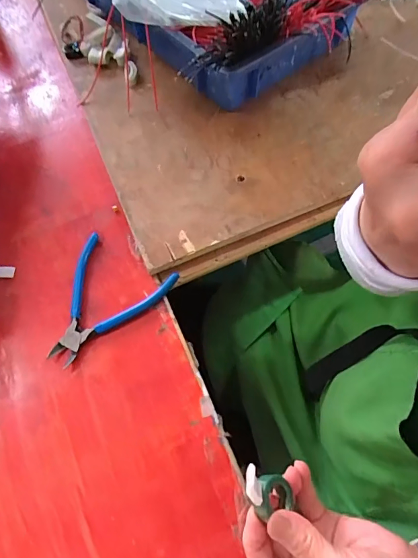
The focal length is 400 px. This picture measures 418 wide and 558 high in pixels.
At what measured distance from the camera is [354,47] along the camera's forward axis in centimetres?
58.7

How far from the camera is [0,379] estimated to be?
425 millimetres

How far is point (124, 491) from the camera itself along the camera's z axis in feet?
1.245

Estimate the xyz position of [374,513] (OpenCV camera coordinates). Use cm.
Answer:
(16.9, 23.6, 42.1)

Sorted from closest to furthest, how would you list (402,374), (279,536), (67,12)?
(279,536) < (402,374) < (67,12)

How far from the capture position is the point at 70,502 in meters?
0.379

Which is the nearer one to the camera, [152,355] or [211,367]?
[152,355]

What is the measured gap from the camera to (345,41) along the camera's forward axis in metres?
0.586

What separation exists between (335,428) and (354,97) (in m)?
0.443

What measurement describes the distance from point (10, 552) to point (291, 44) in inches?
24.24

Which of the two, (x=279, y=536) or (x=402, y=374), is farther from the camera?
(x=402, y=374)

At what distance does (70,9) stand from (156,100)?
0.291 meters

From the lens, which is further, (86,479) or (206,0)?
(206,0)

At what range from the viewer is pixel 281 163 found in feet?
1.633

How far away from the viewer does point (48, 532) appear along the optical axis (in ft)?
1.214

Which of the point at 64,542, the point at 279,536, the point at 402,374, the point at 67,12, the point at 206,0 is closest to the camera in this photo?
the point at 279,536

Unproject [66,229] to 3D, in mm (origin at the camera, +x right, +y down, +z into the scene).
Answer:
(-174, -62, 492)

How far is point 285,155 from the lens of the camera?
50.2 cm

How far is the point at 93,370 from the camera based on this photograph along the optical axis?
0.421 metres

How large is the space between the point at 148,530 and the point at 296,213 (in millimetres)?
352

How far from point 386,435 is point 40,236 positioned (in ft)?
1.427

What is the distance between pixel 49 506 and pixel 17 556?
0.040 metres

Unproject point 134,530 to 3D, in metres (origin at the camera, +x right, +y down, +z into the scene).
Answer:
(-0.063, 0.215, 0.366)
